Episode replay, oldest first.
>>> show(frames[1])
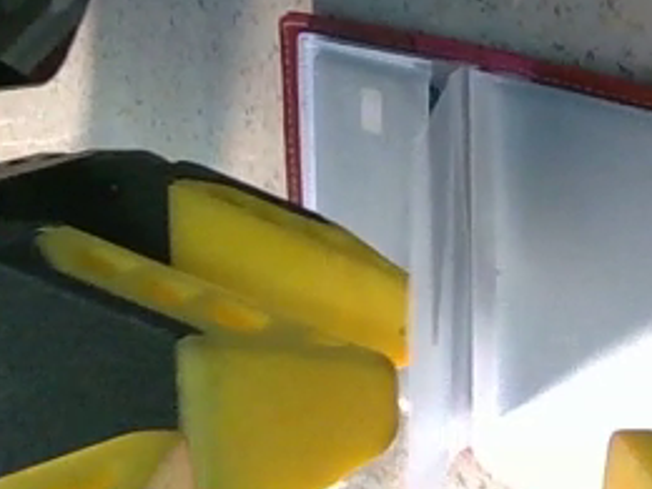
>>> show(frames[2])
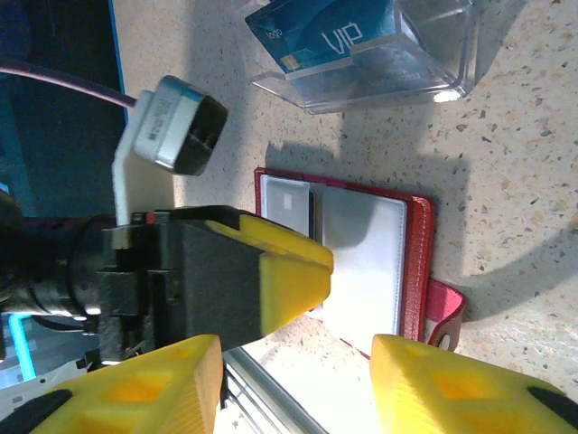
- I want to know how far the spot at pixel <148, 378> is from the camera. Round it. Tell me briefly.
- 0.07m, roughly.
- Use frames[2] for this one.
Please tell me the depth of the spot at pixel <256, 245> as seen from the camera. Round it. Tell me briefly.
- About 0.15m from the camera.
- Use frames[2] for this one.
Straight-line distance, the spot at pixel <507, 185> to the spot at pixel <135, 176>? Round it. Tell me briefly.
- They're about 0.17m apart.
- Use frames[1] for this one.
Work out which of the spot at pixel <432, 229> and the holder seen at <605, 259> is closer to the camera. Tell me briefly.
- It's the holder seen at <605, 259>.
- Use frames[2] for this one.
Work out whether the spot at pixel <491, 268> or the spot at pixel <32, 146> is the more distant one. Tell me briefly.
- That's the spot at pixel <32, 146>.
